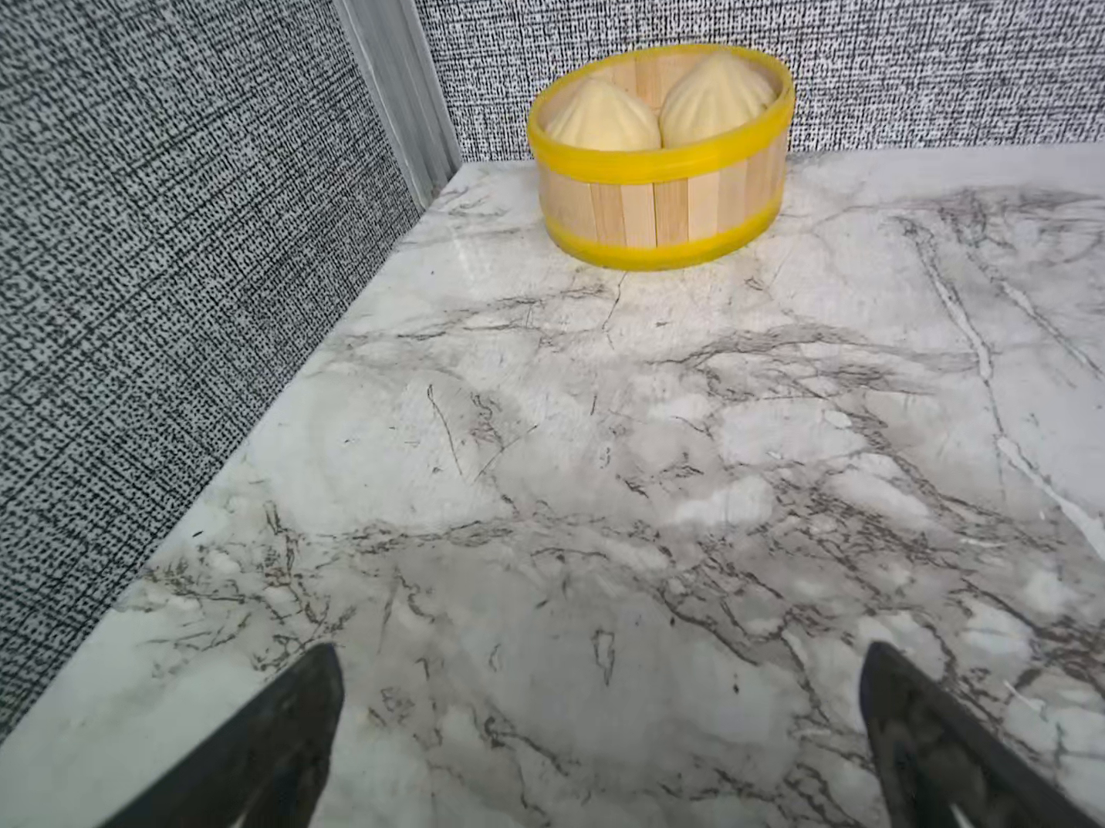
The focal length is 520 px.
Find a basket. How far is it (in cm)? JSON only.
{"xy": [640, 209], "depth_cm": 27.3}
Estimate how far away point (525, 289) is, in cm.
29.6
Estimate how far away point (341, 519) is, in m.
0.214
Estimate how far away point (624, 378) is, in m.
0.241
